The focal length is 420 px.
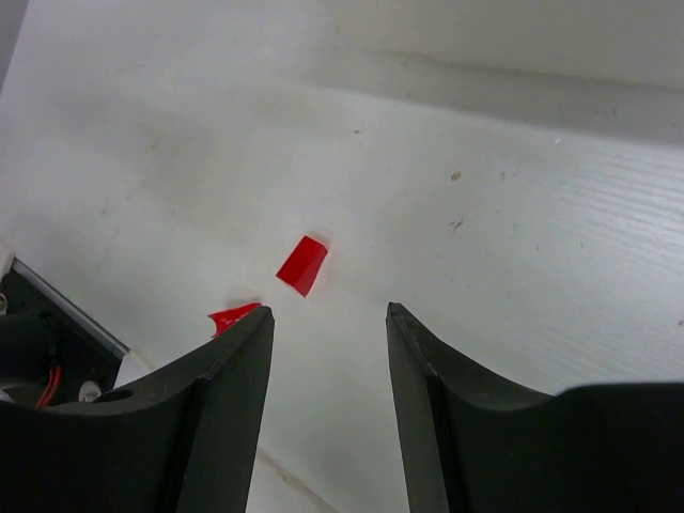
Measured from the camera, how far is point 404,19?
20.4 cm

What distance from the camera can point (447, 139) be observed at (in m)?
0.24

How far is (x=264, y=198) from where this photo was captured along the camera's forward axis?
29.1 centimetres

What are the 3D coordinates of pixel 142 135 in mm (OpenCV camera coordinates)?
(-171, -106, 356)

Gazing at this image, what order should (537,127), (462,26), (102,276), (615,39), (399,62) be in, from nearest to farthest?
(615,39) < (462,26) < (537,127) < (399,62) < (102,276)

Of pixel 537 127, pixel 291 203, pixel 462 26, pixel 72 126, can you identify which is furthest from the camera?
pixel 72 126

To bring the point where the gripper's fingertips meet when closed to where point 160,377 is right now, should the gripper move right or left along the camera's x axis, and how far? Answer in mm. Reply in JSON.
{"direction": "left", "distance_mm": 32}

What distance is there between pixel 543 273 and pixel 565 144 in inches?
2.56

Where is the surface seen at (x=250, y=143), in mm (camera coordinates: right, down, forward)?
(-67, -83, 301)

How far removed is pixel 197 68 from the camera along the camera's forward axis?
333 mm

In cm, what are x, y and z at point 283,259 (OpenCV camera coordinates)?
(-4.0, 0.0, 27.9)

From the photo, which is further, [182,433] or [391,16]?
[391,16]

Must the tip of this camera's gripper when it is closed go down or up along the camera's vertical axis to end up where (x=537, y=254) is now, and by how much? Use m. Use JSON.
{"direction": "up", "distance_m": 0.022}

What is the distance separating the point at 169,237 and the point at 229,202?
0.211 feet

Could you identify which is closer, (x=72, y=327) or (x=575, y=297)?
(x=575, y=297)

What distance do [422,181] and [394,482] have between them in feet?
0.56

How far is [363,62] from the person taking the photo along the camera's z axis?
0.870 ft

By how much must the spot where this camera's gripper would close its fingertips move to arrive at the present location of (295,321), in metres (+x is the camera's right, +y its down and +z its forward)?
(-0.026, 0.020, 0.122)

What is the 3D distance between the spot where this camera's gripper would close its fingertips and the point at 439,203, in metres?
0.12

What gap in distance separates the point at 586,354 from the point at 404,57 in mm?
192

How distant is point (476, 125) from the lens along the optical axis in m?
0.23

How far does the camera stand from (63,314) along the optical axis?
0.38m

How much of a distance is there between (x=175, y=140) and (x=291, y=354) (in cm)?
19.7

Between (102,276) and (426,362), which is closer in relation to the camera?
(426,362)

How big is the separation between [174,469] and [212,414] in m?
0.02

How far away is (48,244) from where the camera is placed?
0.40 metres

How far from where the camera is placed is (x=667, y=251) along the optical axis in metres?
0.19
